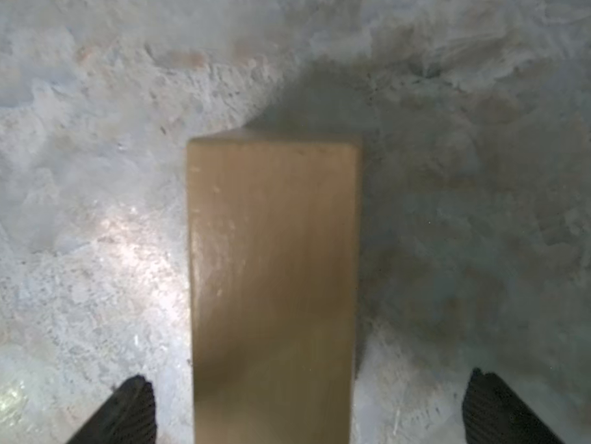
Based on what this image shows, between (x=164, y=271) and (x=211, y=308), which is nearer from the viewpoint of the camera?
(x=211, y=308)

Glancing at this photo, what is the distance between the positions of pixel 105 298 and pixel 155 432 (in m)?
0.032

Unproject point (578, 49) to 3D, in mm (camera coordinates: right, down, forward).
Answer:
(58, -33, 87)

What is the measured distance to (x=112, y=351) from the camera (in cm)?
11.6

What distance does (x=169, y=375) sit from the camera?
4.54 inches

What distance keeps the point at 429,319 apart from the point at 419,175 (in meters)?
0.031

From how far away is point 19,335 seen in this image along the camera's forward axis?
119 mm

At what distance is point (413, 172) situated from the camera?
0.097 meters

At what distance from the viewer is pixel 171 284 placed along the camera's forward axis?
0.110 meters

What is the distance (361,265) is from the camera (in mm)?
103

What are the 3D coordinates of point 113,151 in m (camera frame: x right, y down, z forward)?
(-0.044, -0.016, 0.105)

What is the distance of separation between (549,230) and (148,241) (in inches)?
3.63

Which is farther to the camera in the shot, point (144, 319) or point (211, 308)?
point (144, 319)

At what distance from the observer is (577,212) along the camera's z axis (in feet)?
0.308

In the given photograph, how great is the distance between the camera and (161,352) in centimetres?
11.4

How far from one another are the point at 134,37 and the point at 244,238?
2.22 inches

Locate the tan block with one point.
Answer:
(274,304)
